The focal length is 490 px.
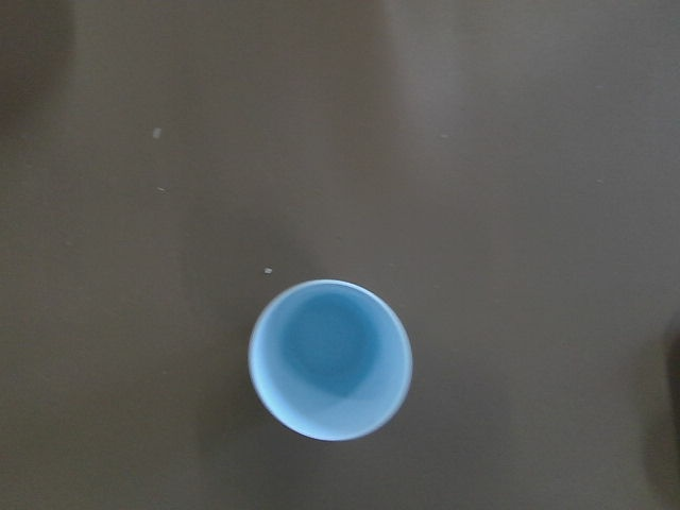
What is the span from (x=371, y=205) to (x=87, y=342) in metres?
0.193

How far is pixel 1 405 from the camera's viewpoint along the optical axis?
300 mm

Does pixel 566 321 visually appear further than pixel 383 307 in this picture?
Yes

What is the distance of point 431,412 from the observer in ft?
0.990

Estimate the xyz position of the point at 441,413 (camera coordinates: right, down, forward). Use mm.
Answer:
(62, 95, 302)

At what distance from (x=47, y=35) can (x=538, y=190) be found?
32.4 cm

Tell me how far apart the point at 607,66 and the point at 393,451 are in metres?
0.275

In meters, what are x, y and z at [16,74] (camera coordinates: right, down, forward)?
(-0.204, -0.115, 0.309)

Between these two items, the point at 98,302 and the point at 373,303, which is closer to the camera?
the point at 373,303

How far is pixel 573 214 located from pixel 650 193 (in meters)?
0.051

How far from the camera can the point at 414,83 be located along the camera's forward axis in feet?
1.016

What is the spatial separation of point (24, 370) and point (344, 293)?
0.202m

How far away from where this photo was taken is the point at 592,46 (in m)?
0.311

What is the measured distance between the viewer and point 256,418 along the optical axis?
301mm

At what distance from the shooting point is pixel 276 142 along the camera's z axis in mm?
308

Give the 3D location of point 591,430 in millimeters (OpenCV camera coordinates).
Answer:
(154, 106, 302)

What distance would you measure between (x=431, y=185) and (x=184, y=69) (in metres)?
0.171

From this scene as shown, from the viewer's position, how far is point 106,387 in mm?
301

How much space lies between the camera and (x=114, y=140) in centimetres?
30.7

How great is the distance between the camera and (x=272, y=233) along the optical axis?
306 mm
